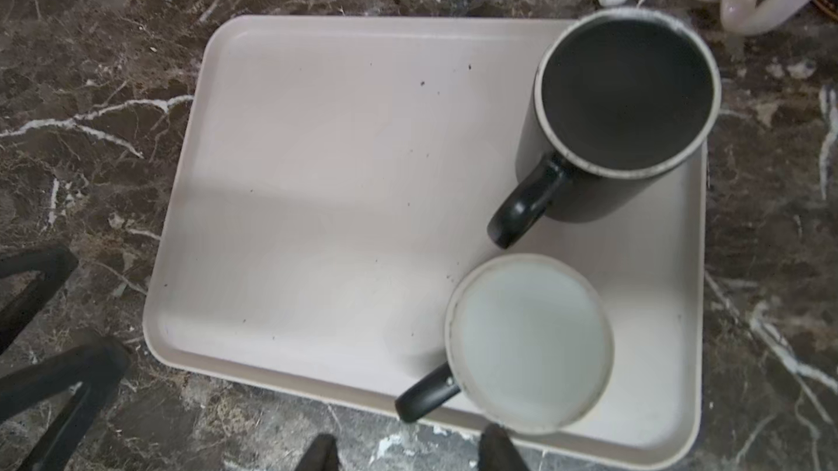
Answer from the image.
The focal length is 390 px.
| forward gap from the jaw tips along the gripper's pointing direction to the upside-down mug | 63 mm. |
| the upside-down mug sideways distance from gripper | Right by 51 mm. |
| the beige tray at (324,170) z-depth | 306 mm. |
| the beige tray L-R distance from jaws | Left by 64 mm. |
